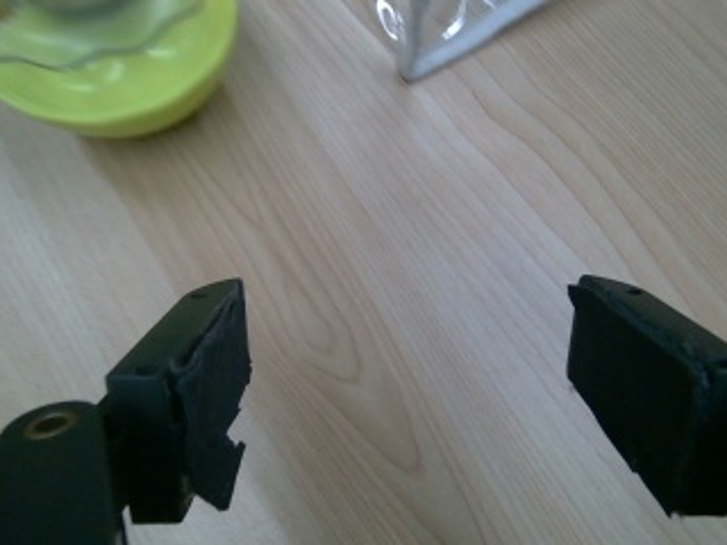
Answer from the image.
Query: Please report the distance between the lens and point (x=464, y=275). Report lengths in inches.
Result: Roughly 7.4in.
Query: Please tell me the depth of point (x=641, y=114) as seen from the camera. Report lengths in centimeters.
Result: It's roughly 21.5cm from the lens.
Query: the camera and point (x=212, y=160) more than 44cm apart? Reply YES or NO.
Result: NO
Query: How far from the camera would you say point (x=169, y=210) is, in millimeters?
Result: Estimated at 187mm.
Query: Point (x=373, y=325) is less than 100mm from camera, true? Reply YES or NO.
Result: NO
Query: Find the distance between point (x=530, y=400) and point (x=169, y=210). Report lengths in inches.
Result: I'd say 6.0in.
